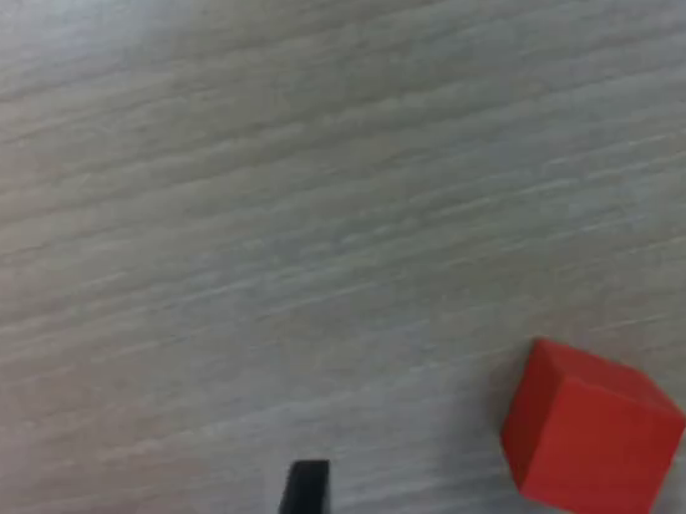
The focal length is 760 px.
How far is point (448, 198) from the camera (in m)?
0.163
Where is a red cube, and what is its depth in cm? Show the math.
Pixel: (593, 432)
Opposite edges: (511, 409), (670, 463)
Size in the image = sqrt((670 - 511)^2 + (463 - 409)^2) = 168 px
Actual size ≈ 3.4 cm
Distance = focal length * actual size / size in the image = 760 * 3.4 / 168 = 15.4 cm
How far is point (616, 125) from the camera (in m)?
0.161
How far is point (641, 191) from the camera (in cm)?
16.3
